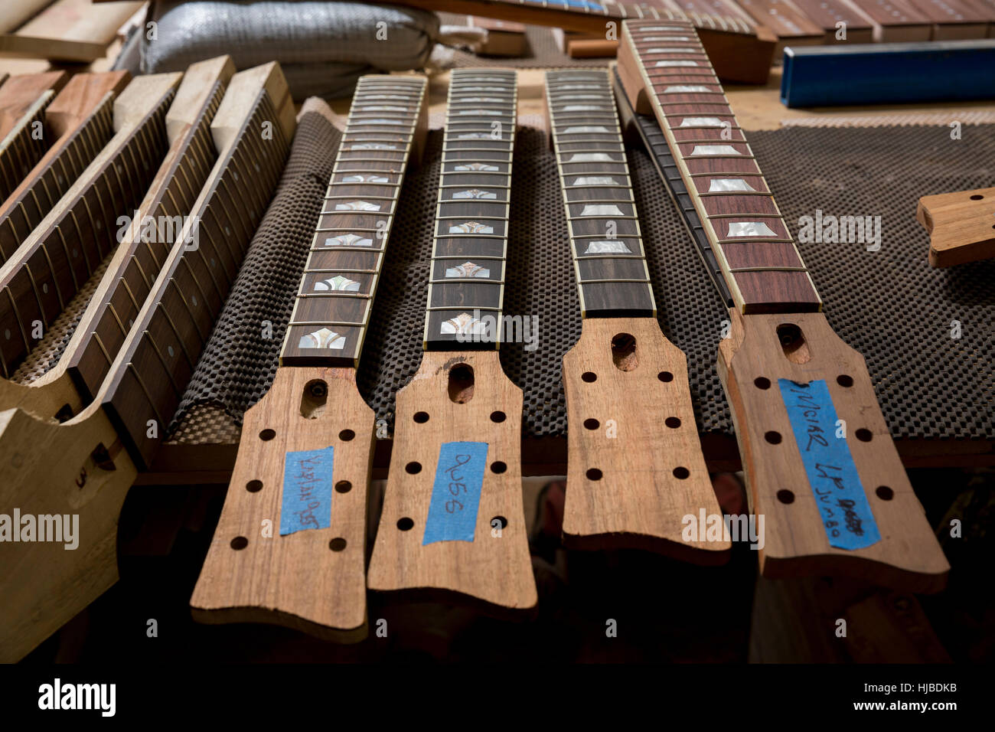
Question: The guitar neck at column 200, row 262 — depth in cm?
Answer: ~71.1 cm

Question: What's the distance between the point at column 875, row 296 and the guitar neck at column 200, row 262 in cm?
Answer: ~42.8 cm

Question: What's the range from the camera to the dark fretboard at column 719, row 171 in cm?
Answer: ~77.2 cm

